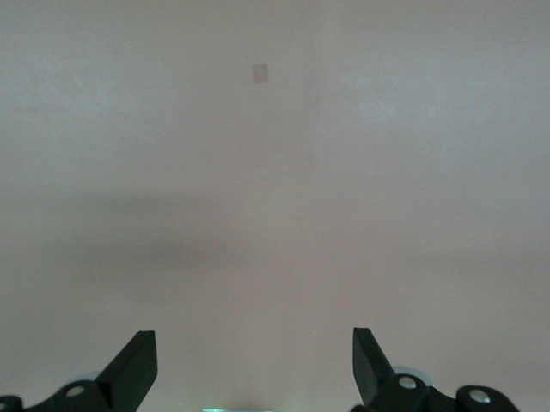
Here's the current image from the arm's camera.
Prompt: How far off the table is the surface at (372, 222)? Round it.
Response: Its height is 0 cm.

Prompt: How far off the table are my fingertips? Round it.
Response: The tips are 42 cm up.

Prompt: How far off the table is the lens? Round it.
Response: It's 57 cm up.

